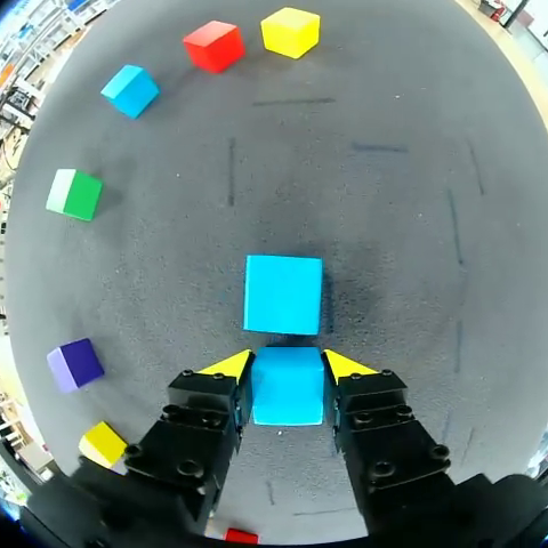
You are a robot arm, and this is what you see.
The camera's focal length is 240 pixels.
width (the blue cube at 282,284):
2.8 centimeters
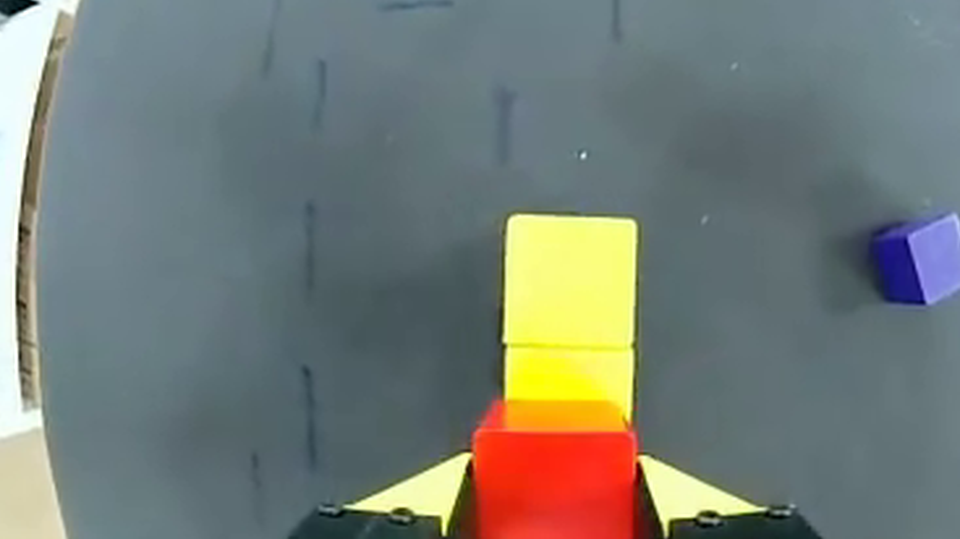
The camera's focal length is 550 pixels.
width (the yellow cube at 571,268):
3.0 centimeters
